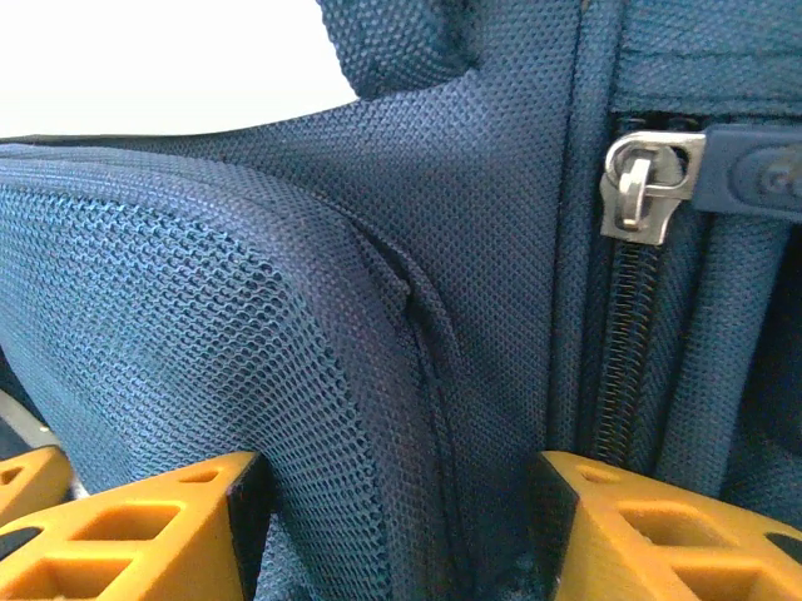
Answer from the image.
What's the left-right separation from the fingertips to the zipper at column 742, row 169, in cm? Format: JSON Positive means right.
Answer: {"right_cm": 4.2}
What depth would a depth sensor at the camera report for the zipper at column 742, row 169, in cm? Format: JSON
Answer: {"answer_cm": 6.0}
